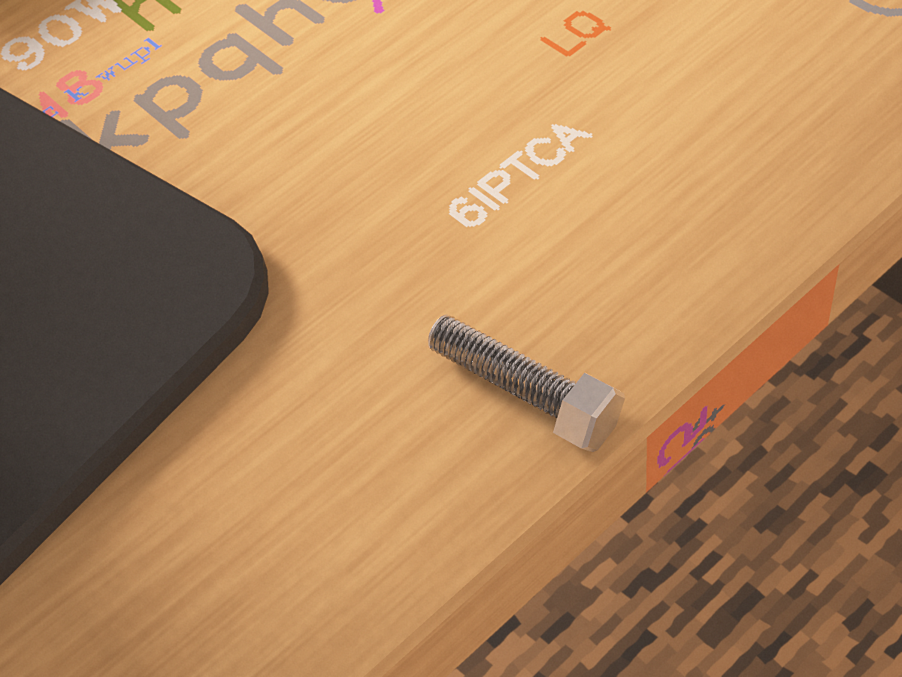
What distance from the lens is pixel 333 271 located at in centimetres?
36.5

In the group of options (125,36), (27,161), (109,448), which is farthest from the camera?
(125,36)

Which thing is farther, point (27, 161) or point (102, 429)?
point (27, 161)

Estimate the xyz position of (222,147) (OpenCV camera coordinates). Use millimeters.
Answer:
(-65, -54, 397)

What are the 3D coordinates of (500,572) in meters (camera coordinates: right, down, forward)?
(0.011, 0.053, 0.313)

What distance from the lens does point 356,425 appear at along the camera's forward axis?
1.103 ft

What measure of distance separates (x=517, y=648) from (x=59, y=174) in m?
0.968

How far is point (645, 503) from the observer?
135.2 centimetres

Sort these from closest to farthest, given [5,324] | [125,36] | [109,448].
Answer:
[109,448] → [5,324] → [125,36]

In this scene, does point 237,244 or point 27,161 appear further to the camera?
point 27,161

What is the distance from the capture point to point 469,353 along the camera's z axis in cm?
33.1

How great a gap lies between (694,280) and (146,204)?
0.480 feet

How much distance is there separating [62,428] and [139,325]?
33mm

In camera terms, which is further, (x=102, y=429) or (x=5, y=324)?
(x=5, y=324)

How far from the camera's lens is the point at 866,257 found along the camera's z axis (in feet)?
1.193

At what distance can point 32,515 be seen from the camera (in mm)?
319

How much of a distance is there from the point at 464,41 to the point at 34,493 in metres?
0.184

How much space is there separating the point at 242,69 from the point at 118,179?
59 mm

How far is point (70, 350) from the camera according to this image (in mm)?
346

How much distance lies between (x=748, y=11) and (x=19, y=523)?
0.815 feet

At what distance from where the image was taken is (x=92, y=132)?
40.7cm

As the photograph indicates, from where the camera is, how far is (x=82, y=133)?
40.7 cm

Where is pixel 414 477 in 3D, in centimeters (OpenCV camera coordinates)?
(-0.9, 3.2, 32.6)
